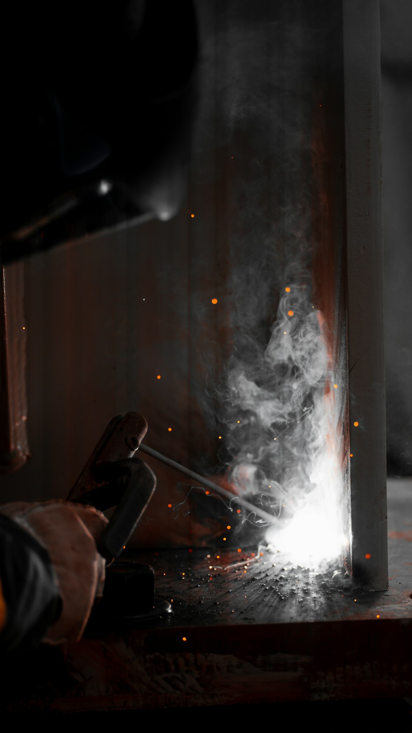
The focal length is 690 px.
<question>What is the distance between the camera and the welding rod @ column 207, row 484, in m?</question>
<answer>About 0.766 m.</answer>
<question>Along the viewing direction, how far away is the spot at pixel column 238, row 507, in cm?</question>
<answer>Around 77.7 cm.</answer>
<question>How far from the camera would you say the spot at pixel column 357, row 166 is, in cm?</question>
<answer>Somewhere near 64.3 cm.</answer>
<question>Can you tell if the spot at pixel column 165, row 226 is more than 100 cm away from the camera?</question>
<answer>no</answer>
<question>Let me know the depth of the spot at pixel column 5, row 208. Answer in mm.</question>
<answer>About 791 mm from the camera.</answer>
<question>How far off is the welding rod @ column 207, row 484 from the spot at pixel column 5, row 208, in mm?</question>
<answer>I get 390 mm.</answer>
